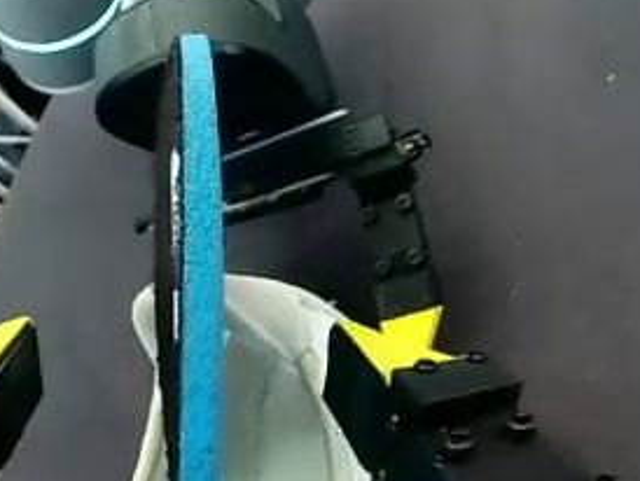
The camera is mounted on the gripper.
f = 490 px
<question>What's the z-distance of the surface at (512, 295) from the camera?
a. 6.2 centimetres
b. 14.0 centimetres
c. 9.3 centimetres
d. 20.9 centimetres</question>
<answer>d</answer>
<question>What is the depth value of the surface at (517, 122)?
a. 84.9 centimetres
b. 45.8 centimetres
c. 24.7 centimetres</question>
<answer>c</answer>
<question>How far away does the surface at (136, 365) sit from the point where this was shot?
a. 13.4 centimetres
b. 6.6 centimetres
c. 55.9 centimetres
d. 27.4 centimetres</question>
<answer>d</answer>
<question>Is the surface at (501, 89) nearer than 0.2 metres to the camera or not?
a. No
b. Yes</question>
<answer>a</answer>
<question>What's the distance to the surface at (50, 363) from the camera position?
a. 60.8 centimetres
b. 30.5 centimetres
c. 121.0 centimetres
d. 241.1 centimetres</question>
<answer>b</answer>
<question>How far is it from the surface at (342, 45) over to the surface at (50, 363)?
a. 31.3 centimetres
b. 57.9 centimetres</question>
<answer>a</answer>
